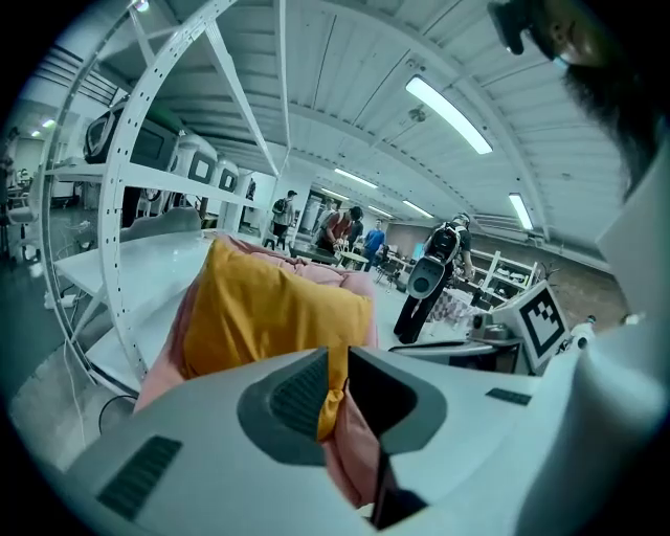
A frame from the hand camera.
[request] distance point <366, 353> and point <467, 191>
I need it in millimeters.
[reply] That's roughly 4275 millimeters.
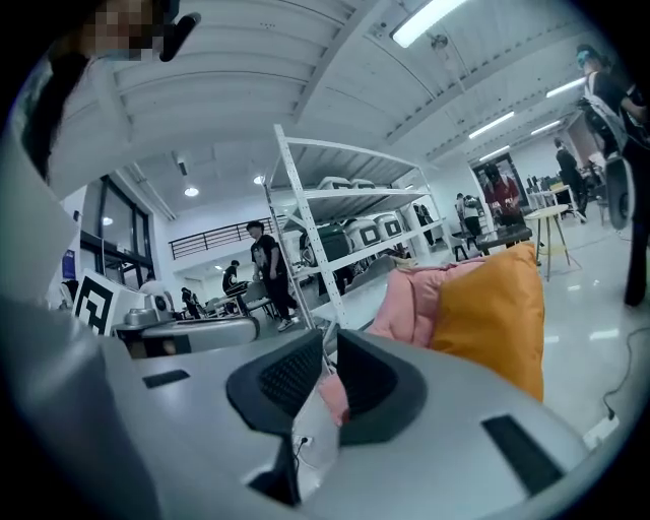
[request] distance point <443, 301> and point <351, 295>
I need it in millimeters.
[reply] That's roughly 1030 millimeters.
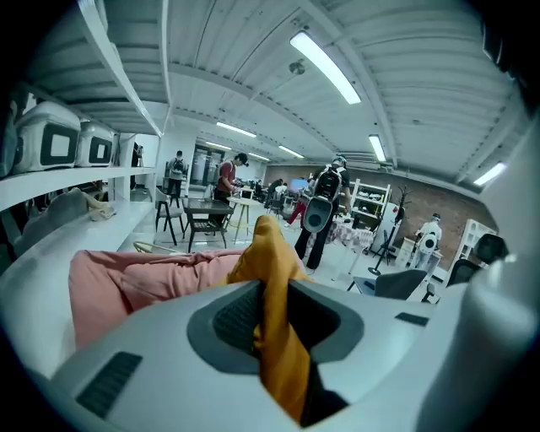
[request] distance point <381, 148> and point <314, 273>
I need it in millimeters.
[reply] That's roughly 2902 millimeters.
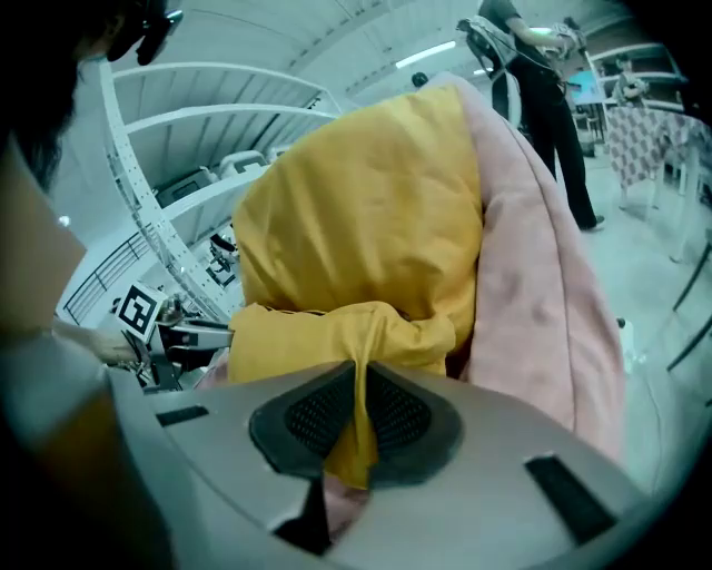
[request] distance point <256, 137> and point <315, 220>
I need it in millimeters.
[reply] That's roughly 1399 millimeters.
